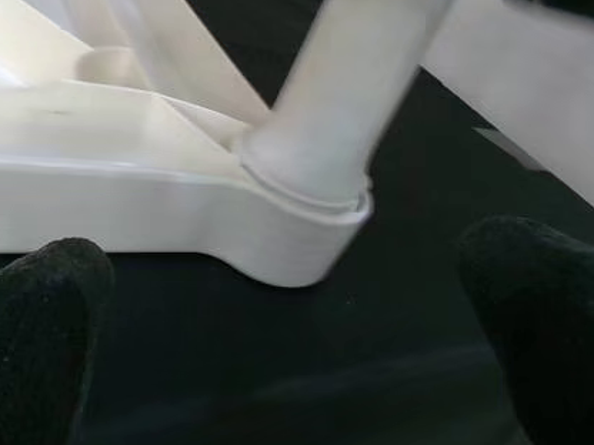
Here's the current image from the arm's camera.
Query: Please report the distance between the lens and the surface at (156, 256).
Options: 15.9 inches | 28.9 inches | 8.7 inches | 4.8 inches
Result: 8.7 inches
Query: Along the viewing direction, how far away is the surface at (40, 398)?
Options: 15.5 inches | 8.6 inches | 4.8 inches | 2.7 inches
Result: 2.7 inches
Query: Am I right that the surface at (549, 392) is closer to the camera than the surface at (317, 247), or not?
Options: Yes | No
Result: Yes
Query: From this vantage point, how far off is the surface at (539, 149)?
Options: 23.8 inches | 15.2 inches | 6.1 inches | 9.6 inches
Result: 23.8 inches
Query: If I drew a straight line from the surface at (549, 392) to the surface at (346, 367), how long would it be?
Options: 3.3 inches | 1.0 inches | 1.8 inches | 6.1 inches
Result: 6.1 inches
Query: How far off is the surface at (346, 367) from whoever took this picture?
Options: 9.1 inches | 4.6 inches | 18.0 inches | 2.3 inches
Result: 9.1 inches
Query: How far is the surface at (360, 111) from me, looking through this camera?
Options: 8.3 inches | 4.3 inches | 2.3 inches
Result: 8.3 inches
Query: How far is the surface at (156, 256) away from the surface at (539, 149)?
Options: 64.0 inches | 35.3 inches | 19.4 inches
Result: 19.4 inches
